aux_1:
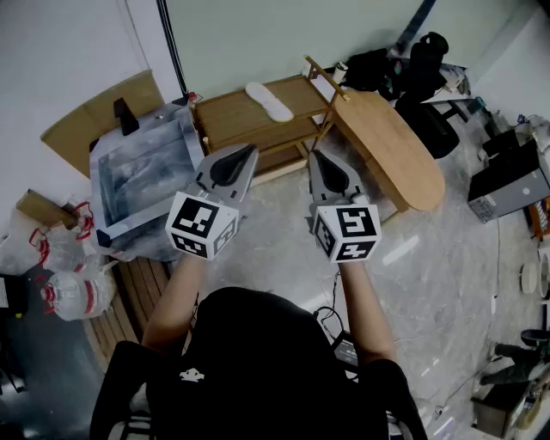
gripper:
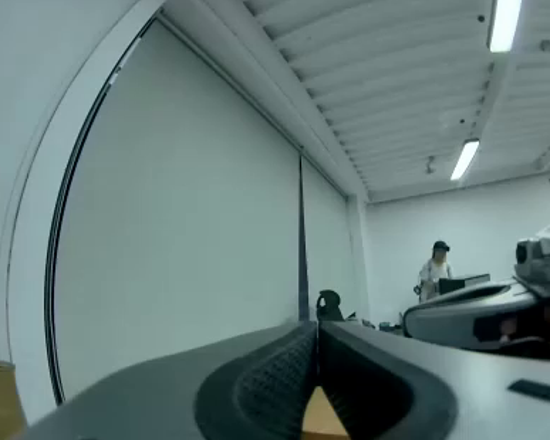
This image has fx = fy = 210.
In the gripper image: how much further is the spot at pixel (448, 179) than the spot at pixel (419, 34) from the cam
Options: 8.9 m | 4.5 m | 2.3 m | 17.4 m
2.3 m
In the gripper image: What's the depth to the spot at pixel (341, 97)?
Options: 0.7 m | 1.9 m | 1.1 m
1.9 m
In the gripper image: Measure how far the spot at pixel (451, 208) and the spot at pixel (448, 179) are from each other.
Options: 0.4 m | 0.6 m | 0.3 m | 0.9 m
0.6 m
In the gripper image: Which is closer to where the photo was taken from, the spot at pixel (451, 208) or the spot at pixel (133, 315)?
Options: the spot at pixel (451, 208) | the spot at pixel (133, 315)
the spot at pixel (133, 315)
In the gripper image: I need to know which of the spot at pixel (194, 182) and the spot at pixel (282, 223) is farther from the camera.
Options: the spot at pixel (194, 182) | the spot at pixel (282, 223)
the spot at pixel (282, 223)
